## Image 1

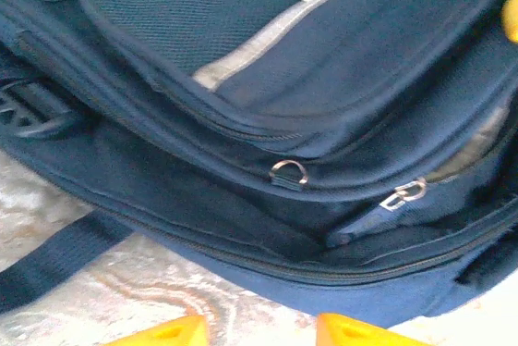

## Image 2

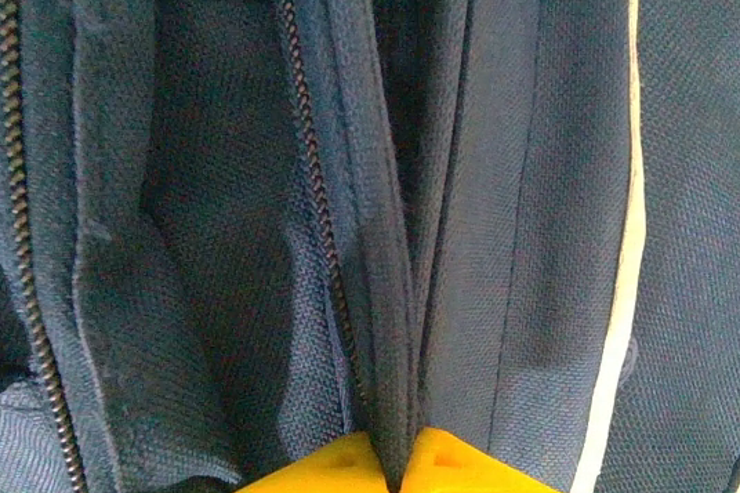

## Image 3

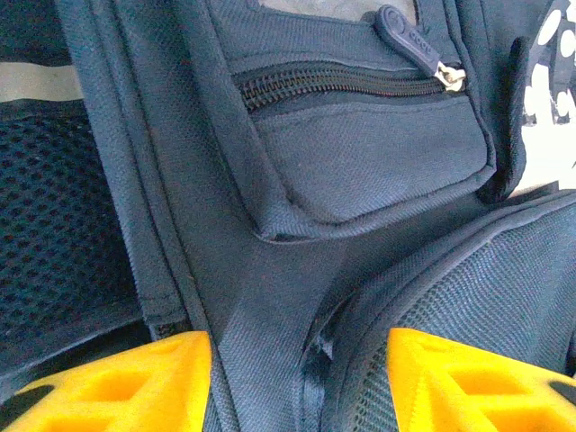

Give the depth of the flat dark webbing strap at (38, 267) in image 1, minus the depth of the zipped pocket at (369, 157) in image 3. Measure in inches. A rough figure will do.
3 inches

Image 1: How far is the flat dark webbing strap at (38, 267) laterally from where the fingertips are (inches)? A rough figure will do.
left by 5 inches

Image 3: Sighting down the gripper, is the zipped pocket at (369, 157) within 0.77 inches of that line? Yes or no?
no

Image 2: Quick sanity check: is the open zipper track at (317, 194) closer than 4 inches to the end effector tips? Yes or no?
yes

